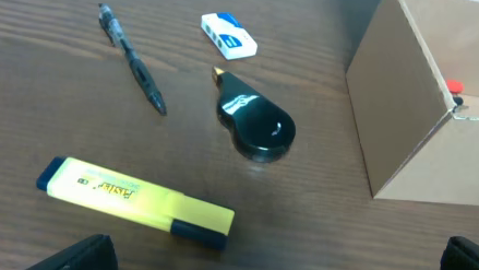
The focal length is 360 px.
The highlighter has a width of 2.3 cm.
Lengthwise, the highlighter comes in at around 11.4 cm.
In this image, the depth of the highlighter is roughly 20.6 cm.
